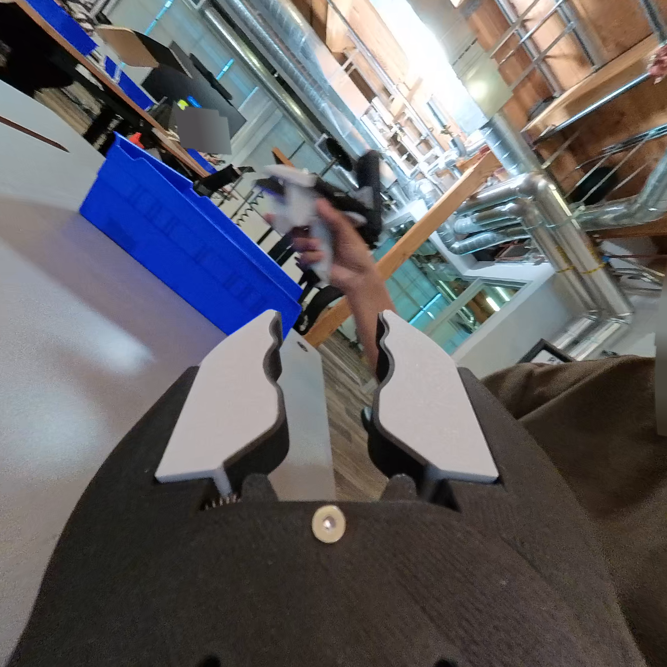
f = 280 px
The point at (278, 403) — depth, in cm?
Approximately 7.9 cm
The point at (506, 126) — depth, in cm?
Approximately 226.7 cm
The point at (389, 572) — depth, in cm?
Approximately 4.4 cm
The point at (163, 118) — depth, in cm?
Approximately 325.8 cm
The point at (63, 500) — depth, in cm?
Approximately 12.5 cm
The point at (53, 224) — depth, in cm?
Approximately 27.8 cm
